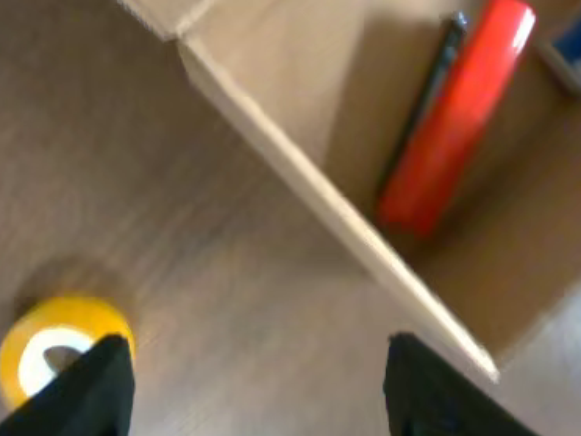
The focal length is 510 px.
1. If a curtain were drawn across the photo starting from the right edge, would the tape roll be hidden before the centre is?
no
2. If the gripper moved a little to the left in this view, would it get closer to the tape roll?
yes
